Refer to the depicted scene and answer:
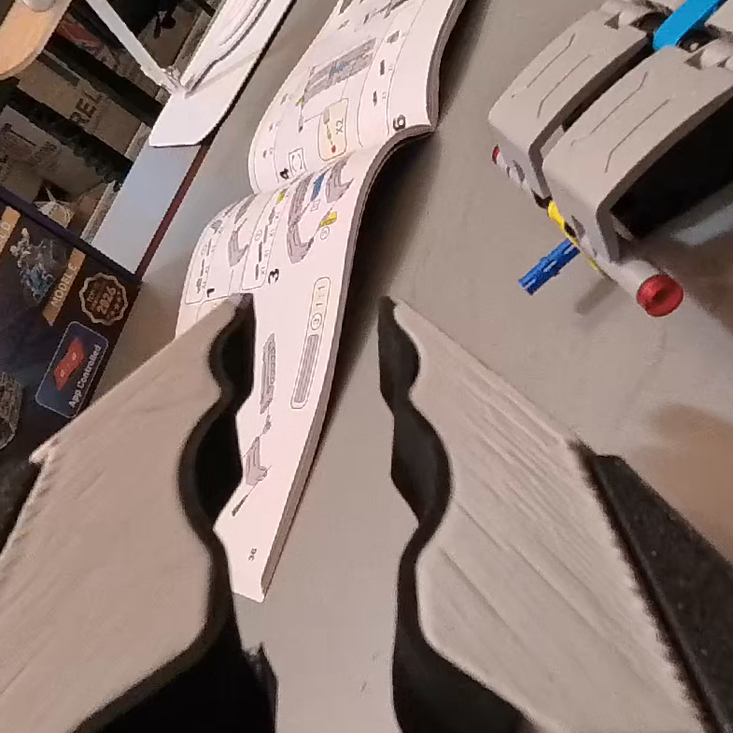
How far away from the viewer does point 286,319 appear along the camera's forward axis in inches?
10.94

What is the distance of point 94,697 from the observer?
0.064m

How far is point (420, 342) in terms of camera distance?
120 mm

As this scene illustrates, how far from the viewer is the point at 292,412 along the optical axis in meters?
0.257

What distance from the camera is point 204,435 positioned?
97 millimetres

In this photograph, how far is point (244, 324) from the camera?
12.4 centimetres

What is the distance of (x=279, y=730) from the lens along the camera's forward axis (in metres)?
0.199
